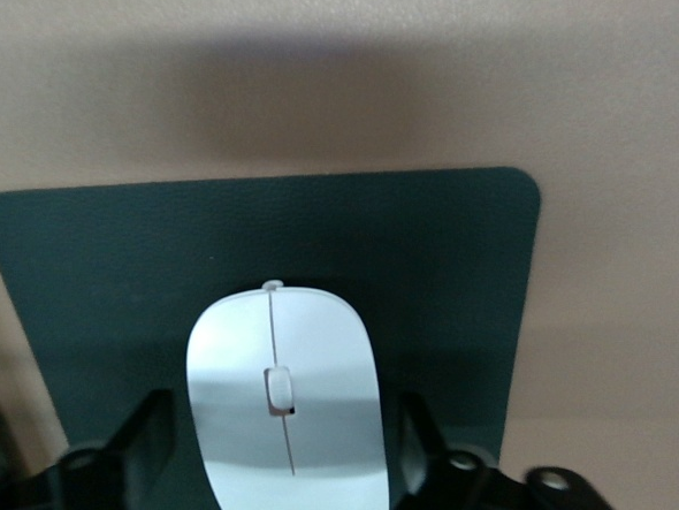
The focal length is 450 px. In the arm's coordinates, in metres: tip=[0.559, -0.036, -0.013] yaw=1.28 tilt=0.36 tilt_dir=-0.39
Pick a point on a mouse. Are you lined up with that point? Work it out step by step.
Mouse: at (281, 372)
Going straight down, the gripper lands at: (286, 407)
Offset right in the image ≈ 0.002 m
Offset up in the image ≈ 0.034 m
Image right, in the arm's axes = (cos(yaw), sin(yaw)) = (cos(1.28), sin(1.28)) = (0.287, 0.958)
Image up, in the arm's axes = (-sin(yaw), cos(yaw)) = (-0.958, 0.287)
Move = offset right × image right + offset up × image up = 0.002 × (0.287, 0.958) + 0.034 × (-0.958, 0.287) = (-0.032, 0.012) m
New position = tip + move = (0.559, -0.036) + (-0.032, 0.012) = (0.527, -0.024) m
Distance to move = √((-0.032)² + 0.012²) = 0.034 m
Lined up (within 0.02 m)? 0.034 ≥ 0.02, so no
